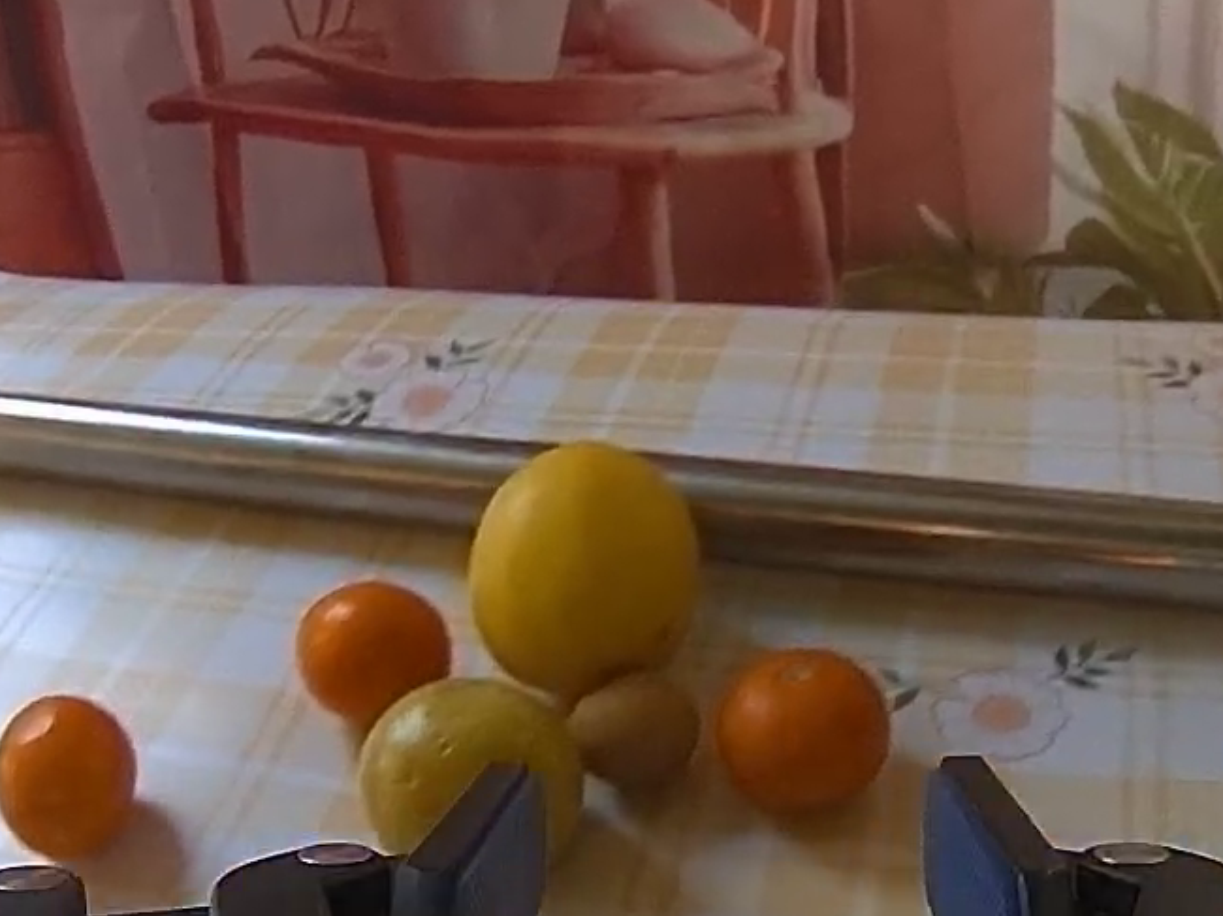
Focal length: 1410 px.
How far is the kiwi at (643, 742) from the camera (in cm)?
32.0
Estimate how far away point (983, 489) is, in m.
0.353
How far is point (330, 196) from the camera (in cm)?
88.1
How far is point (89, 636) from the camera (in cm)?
37.1
